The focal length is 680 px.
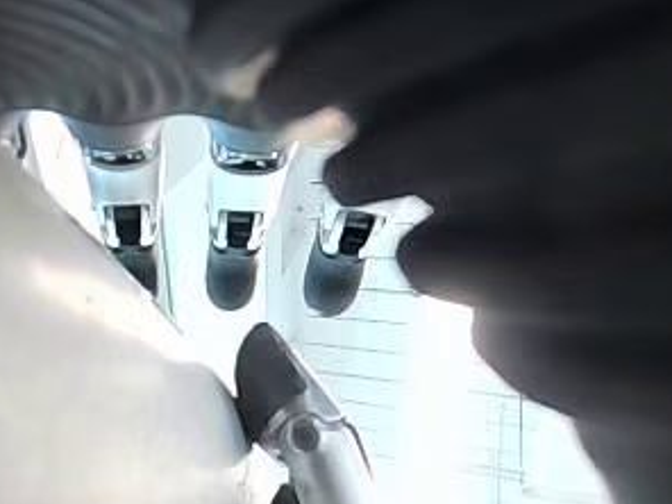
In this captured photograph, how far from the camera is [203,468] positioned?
0.096 meters

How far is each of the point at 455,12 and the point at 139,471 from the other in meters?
0.057

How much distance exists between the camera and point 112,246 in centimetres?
17.6

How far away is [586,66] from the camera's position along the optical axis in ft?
0.188

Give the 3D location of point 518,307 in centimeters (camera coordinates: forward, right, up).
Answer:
(6.9, 1.7, -0.5)

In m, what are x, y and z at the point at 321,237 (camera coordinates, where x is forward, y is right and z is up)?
(0.164, -0.004, 0.003)

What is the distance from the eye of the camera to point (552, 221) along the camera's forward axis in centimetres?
6.4

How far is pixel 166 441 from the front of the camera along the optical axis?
85 mm

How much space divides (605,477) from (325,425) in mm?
84

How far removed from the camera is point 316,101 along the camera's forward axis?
66 millimetres

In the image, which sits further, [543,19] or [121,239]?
[121,239]

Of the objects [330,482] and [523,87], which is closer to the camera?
[523,87]

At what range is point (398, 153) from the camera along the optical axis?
0.217 feet

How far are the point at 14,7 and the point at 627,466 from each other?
0.075m

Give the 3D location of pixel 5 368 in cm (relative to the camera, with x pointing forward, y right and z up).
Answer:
(5.5, -2.9, -1.0)

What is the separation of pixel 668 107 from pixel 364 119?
23mm

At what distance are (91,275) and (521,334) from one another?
0.045 meters

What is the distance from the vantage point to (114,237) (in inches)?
6.53

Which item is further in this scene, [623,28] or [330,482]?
[330,482]

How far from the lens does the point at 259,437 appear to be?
6.20 inches
